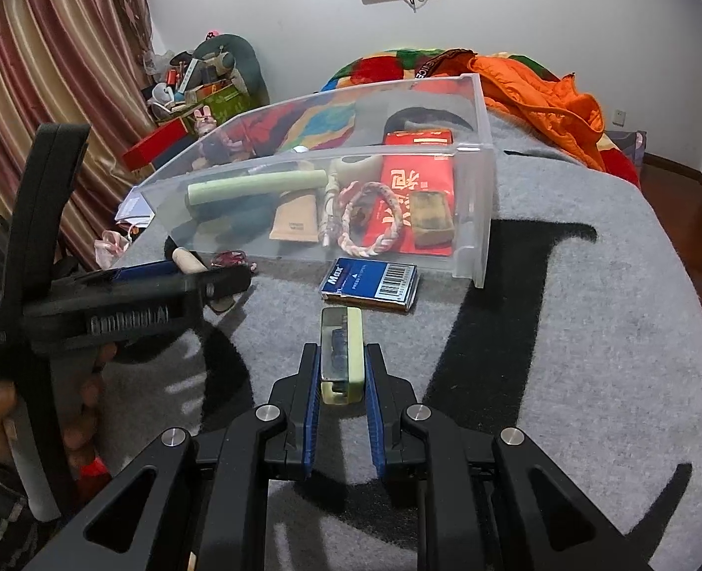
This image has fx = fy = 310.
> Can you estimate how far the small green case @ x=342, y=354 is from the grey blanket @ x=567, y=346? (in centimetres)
~10.5 centimetres
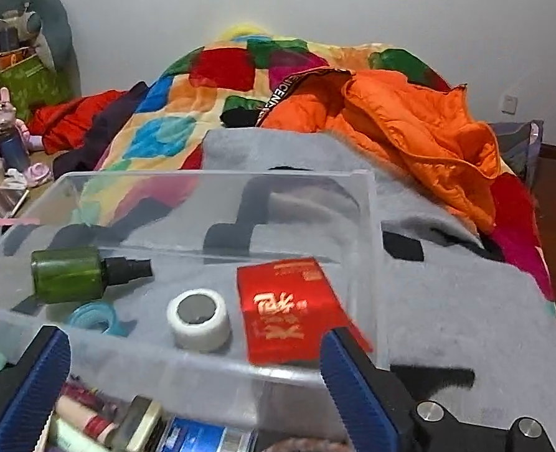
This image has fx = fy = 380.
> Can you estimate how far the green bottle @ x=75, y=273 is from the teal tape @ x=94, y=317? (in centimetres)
~3.6 centimetres
